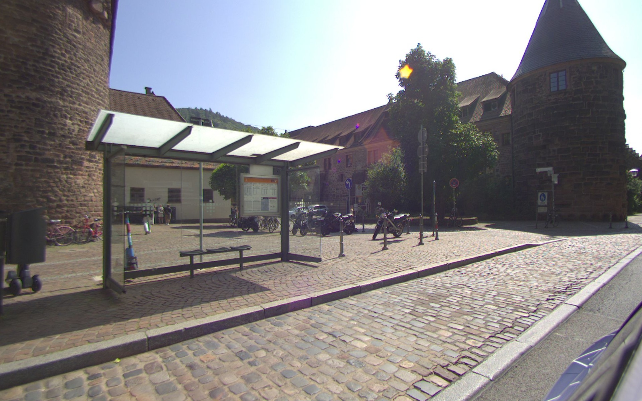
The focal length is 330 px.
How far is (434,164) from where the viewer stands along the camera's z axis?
22.8 m

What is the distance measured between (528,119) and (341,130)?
30082 millimetres

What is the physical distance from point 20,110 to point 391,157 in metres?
27.8

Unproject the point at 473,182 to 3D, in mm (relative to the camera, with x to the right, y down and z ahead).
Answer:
(13597, -1158, 28788)

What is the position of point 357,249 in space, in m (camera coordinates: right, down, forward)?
(1.10, 1.37, 8.85)

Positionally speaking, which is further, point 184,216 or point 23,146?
point 184,216

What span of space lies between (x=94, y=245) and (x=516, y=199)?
105 ft

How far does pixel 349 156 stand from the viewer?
4729cm

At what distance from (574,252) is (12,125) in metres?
18.3

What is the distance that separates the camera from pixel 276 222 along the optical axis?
729 inches

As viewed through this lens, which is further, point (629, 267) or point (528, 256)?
point (528, 256)

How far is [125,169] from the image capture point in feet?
90.0

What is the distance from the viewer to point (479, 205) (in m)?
30.6

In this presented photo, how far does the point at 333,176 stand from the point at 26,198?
4019 centimetres

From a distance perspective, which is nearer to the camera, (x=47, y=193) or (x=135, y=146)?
(x=135, y=146)

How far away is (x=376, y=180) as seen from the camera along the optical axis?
34279mm

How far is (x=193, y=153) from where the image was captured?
6395 millimetres

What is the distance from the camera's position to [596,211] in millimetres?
24156

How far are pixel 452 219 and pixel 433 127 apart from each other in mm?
6143

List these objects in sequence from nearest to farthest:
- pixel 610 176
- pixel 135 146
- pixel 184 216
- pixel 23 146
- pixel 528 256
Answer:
pixel 135 146
pixel 528 256
pixel 23 146
pixel 610 176
pixel 184 216

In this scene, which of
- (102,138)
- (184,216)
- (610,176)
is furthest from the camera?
(184,216)

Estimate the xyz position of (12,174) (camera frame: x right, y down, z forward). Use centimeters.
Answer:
(-1058, -75, 1155)

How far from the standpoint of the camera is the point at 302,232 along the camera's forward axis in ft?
54.8
